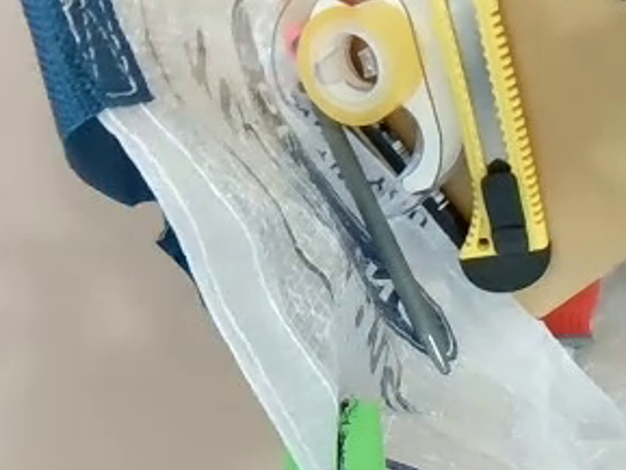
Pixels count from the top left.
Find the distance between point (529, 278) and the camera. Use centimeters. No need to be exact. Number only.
31
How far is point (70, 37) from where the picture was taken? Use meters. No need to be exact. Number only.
0.12
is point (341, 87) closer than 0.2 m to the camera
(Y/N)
N
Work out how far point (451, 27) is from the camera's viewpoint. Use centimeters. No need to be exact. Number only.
26
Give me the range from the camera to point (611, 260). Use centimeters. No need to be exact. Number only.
29
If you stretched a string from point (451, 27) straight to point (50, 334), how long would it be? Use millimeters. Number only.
224
